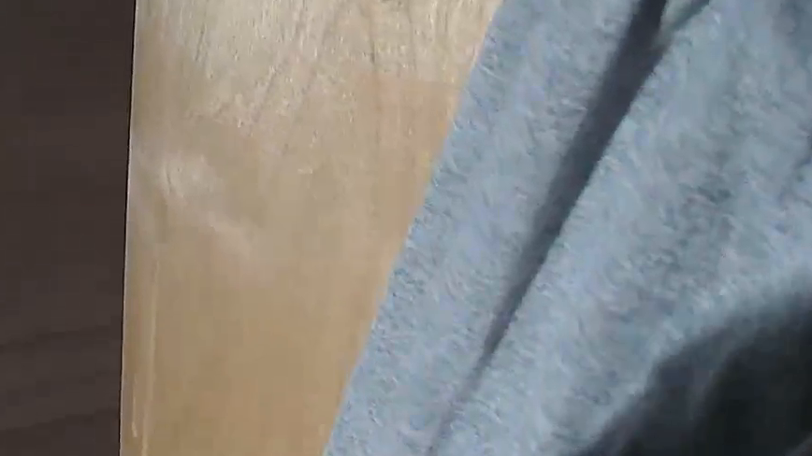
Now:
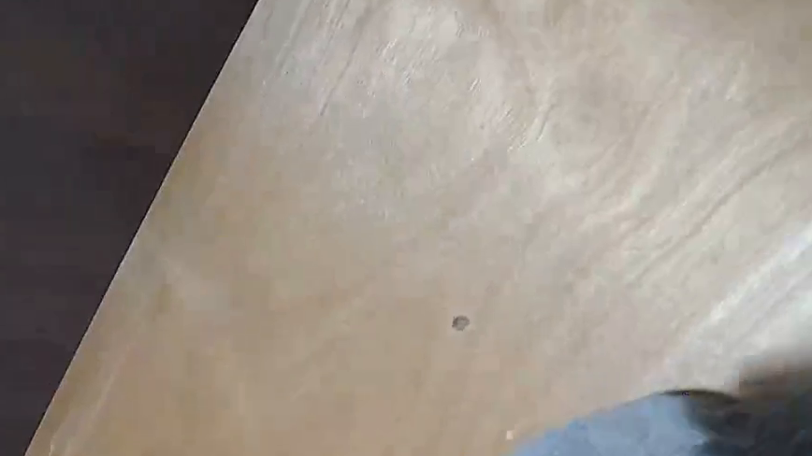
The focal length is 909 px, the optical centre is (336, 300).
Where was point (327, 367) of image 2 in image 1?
[299, 153]
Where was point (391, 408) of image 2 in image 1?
[360, 145]
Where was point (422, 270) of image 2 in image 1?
out of view
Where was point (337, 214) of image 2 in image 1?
out of view
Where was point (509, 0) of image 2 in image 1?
out of view
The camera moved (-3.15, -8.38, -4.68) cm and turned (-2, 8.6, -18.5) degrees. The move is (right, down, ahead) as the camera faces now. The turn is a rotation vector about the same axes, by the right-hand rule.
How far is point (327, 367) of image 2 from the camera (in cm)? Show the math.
Same point in image 1: (299, 153)
Lens distortion: small
Corrected for the turn = (299, 153) rotated by (2, -8.6, 18.5) degrees = (217, 92)
Parallax in y = 92 - 367 = -275 px
Pixels from centre = 92 - 300 = -208 px
Depth = (focal length * move down - pixels from centre * move ahead) / parallax = (909 * (-8.38) - (-208) * (-4.68)) / (-275) = (-7617.42 - 973.44) / (-275) = -8590.86 / (-275) = 31.2 cm
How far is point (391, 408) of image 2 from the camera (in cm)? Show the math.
Same point in image 1: (360, 145)
Lens distortion: small
Corrected for the turn = (360, 145) rotated by (2, -8.6, 18.5) degrees = (279, 106)
Parallax in y = 106 - 408 = -302 px
Pixels from centre = 106 - 300 = -194 px
Depth = (focal length * move down - pixels from centre * move ahead) / parallax = (909 * (-8.38) - (-194) * (-4.68)) / (-302) = (-7617.42 - 907.92) / (-302) = -8525.34 / (-302) = 28.2 cm
